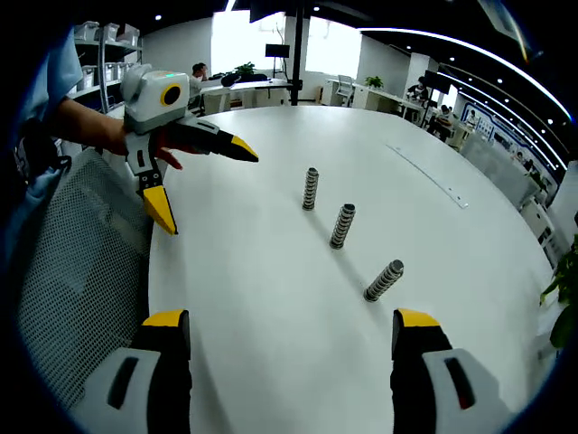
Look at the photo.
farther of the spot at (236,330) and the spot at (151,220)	The spot at (151,220).
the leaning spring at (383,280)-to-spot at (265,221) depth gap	90 millimeters.
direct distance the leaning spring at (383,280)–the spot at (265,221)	154 millimeters.
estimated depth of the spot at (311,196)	244 millimeters.
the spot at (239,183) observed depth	293 millimeters.
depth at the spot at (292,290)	178 millimeters.
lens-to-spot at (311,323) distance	156 millimeters.
